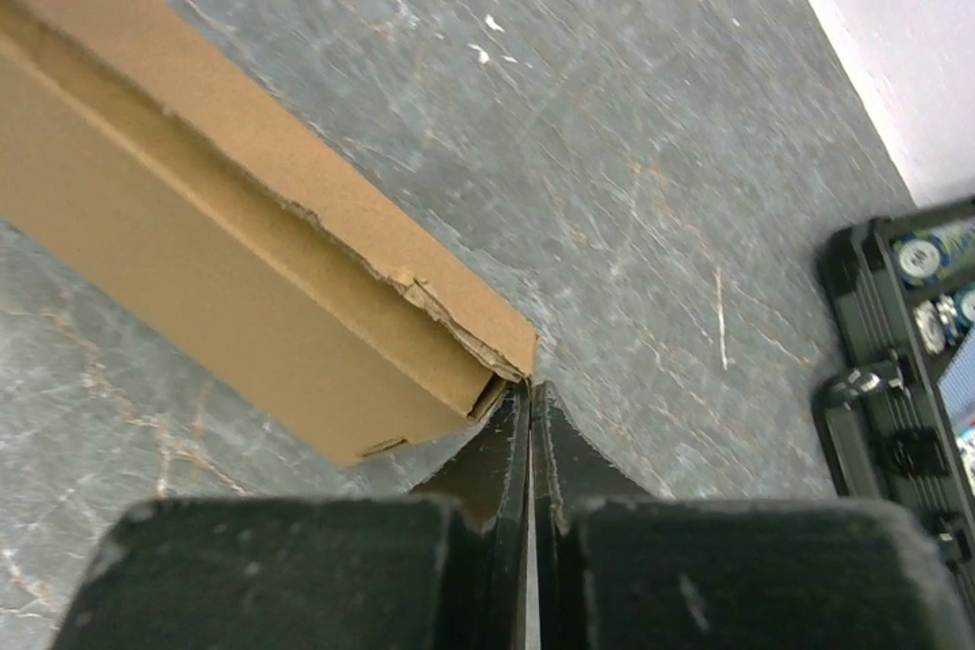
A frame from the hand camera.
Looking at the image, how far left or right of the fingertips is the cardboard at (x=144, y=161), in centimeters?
Left by 8.2 centimeters
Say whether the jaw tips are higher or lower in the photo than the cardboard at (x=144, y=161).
Lower
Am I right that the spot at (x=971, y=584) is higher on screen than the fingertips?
No
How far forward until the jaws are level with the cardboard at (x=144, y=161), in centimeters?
2.4 centimeters
